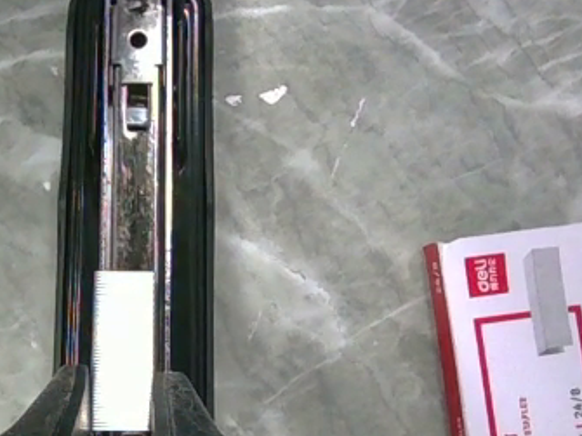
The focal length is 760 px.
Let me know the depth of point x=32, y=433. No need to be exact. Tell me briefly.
The depth is 0.10 m.
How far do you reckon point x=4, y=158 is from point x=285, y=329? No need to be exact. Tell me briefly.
Close to 0.09 m.
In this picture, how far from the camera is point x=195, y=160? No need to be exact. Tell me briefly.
Approximately 0.19 m.
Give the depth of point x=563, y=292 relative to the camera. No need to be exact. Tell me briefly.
About 0.20 m from the camera.
